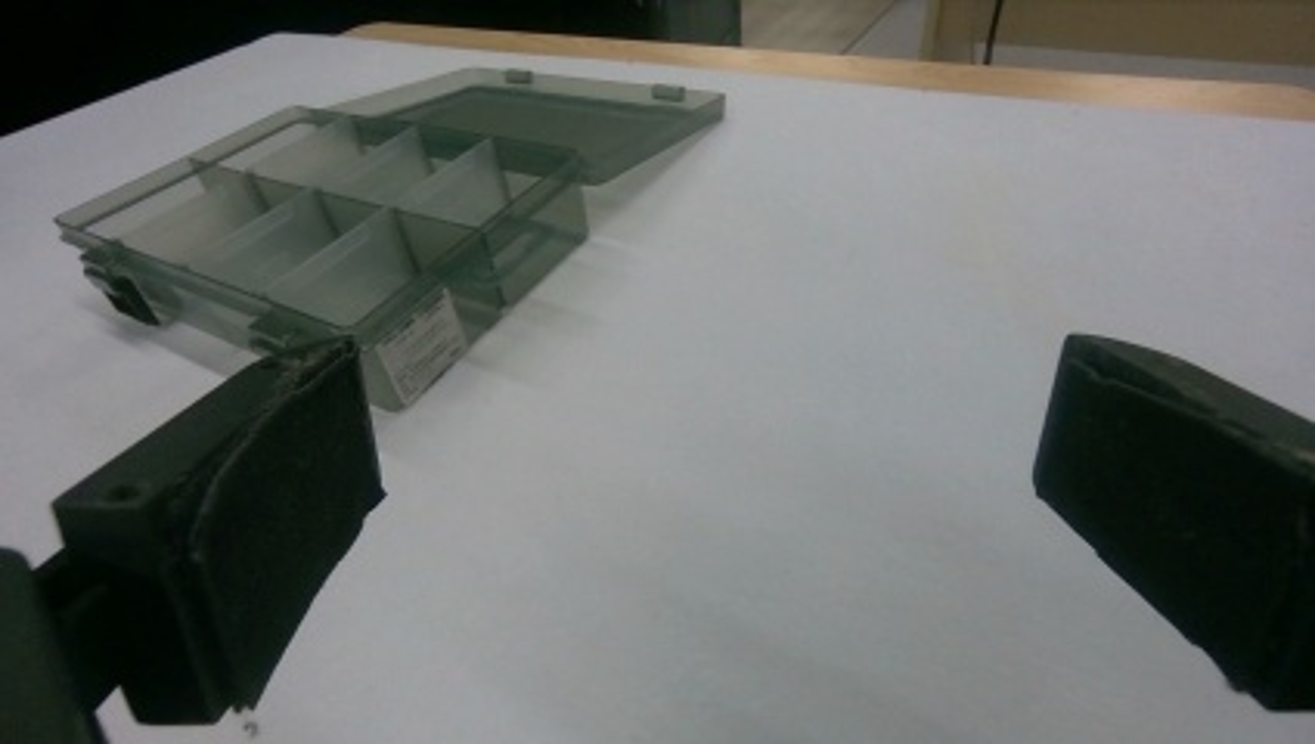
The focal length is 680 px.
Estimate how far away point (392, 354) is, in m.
0.227
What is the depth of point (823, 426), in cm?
21.6
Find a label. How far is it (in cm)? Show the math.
Pixel: (423, 348)
Opposite edges: (389, 377), (458, 319)
Span in pixels = √((458 - 389)² + (377 - 319)²) = 90 px
Real span ≈ 3.4 cm
Distance = focal length × real span / span in pixels = 680 × 3.4 / 90 = 25.7 cm
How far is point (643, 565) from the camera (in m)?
0.187
